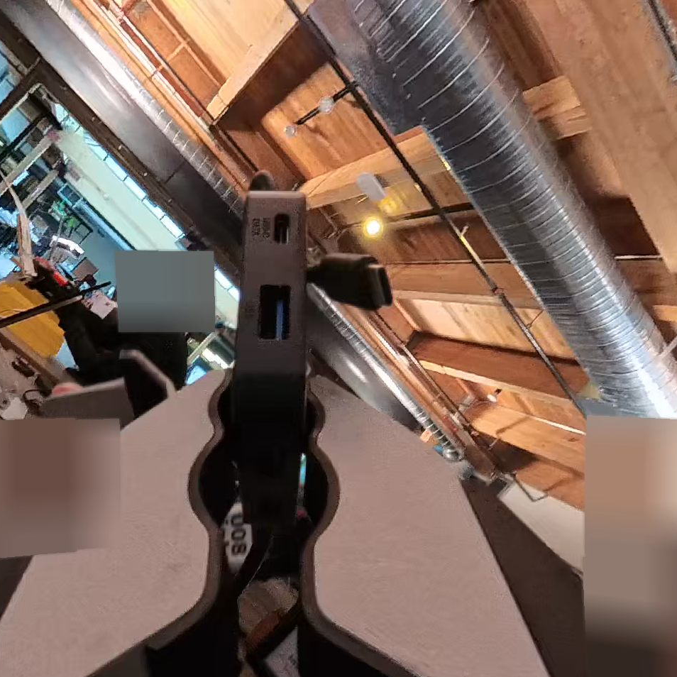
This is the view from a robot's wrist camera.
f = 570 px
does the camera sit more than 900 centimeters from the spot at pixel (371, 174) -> No
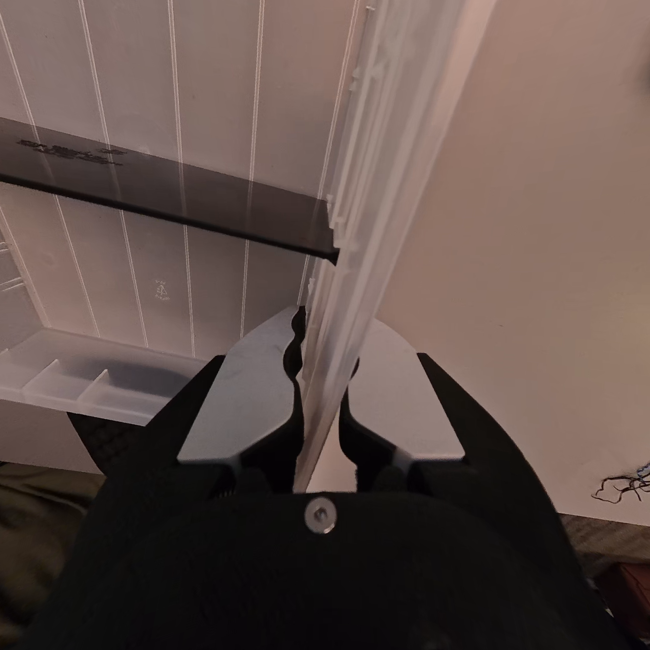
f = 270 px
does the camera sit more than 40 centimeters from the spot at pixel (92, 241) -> No
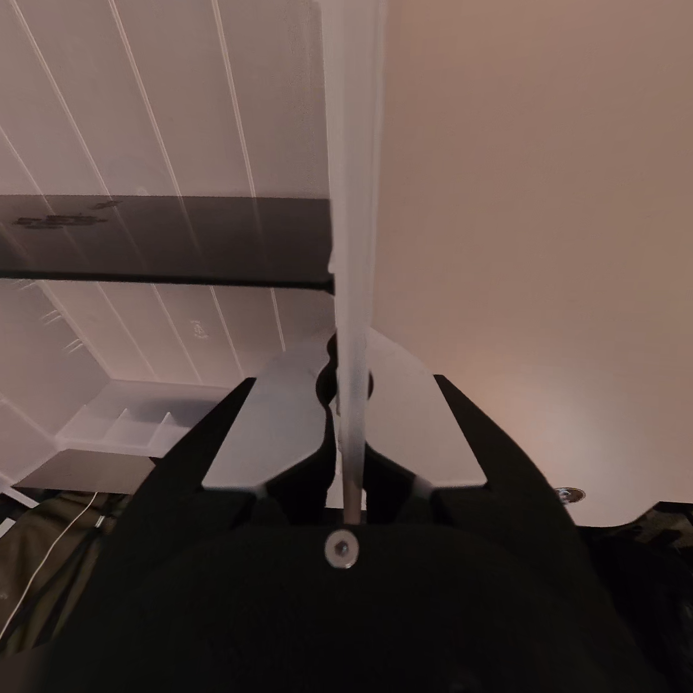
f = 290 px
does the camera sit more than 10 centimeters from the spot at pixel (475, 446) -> No
